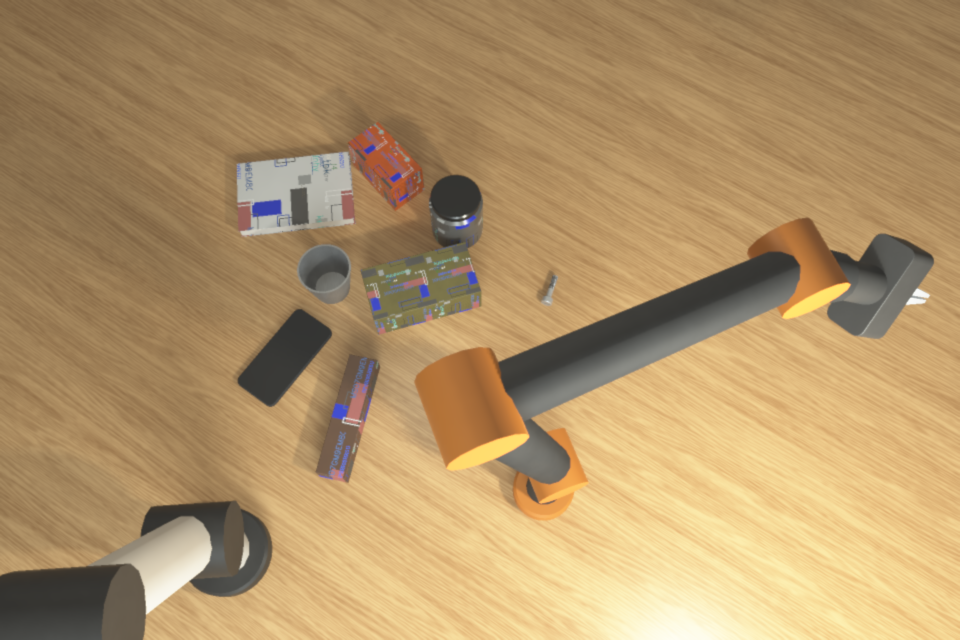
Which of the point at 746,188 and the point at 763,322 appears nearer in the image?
the point at 763,322

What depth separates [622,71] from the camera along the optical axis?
5.122ft

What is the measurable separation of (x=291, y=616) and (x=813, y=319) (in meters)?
0.956

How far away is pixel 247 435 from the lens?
1.311 meters

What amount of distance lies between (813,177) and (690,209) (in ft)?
0.771

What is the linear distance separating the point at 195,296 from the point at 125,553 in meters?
0.623

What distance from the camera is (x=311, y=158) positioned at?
57.88 inches

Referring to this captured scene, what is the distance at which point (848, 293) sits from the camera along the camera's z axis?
2.813ft

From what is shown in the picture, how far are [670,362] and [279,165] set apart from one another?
0.759 meters

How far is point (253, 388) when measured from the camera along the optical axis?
1.330 meters

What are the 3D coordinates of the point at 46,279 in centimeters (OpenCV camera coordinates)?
(-73.9, -6.9, 140.8)

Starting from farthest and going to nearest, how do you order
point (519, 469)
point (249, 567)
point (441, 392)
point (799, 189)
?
1. point (799, 189)
2. point (249, 567)
3. point (519, 469)
4. point (441, 392)

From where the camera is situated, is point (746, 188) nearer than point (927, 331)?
No

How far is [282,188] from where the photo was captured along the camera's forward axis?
1448mm

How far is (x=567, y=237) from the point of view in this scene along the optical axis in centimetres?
143.6

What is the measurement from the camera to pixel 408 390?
1.337 m

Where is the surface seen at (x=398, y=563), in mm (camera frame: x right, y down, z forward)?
(-122, 365, 1240)
